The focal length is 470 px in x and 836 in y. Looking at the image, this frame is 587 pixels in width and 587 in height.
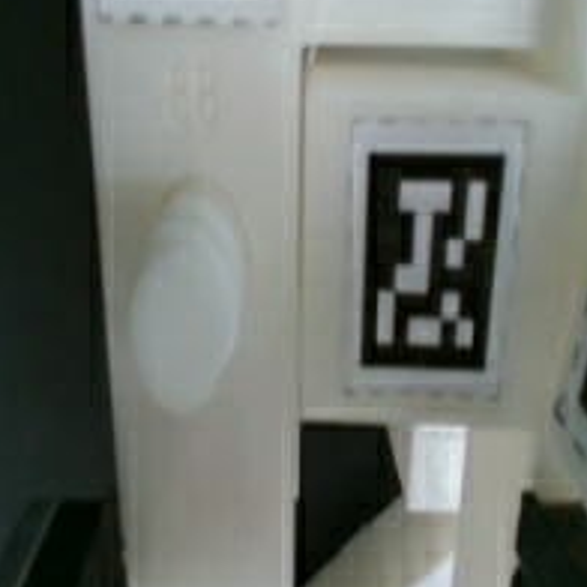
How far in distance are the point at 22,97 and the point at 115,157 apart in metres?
0.127

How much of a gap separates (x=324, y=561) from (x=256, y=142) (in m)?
0.155

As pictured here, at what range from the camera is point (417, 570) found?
6.87 inches

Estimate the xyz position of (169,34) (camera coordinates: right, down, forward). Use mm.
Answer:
(-18, -21, 69)

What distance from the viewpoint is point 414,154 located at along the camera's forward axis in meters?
0.072

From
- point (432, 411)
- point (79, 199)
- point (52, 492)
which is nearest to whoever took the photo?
point (432, 411)

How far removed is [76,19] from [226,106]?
115 millimetres

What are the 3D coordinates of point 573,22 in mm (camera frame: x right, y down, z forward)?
(41, -22, 70)

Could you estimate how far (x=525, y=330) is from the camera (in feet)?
0.252

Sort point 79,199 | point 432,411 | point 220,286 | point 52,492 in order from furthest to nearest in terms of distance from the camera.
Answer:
point 52,492 → point 79,199 → point 432,411 → point 220,286

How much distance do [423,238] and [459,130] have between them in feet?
0.034

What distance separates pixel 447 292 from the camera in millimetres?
76

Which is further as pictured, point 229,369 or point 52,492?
point 52,492

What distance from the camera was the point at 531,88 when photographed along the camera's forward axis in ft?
0.233

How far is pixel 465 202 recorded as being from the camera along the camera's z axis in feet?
0.240

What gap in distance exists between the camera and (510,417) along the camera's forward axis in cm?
8.0

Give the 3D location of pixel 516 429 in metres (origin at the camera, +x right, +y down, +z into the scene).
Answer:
(0.037, 0.013, 0.080)

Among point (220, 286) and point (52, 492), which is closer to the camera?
point (220, 286)

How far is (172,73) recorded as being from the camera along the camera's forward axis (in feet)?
0.230

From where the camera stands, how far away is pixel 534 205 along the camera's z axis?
73mm

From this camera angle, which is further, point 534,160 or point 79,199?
point 79,199

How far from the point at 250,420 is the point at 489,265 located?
0.131 feet
